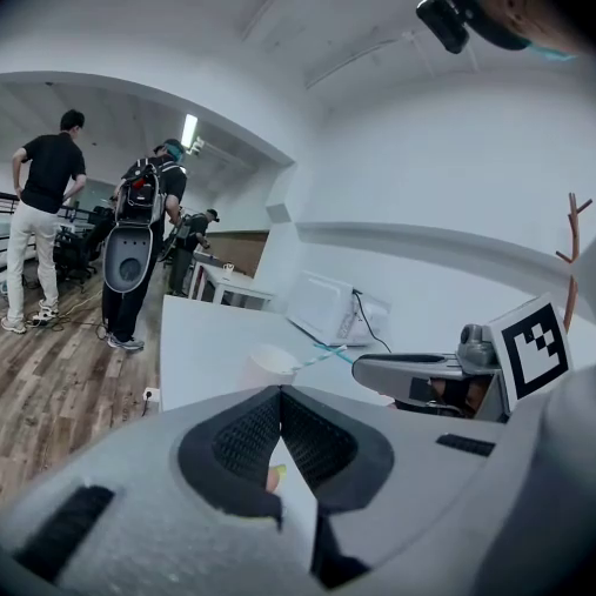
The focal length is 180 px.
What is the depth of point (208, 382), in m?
0.280
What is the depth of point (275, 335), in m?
0.614
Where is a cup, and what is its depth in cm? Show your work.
Location: (270, 365)
Endpoints: (243, 366), (295, 366)
Size in the image = 295 − 243 = 52 px
Physical size ≈ 7.7 cm
Depth = focal length × physical size ÷ size in the image = 180 × 7.7 ÷ 52 = 26.7 cm
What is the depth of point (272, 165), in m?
2.627
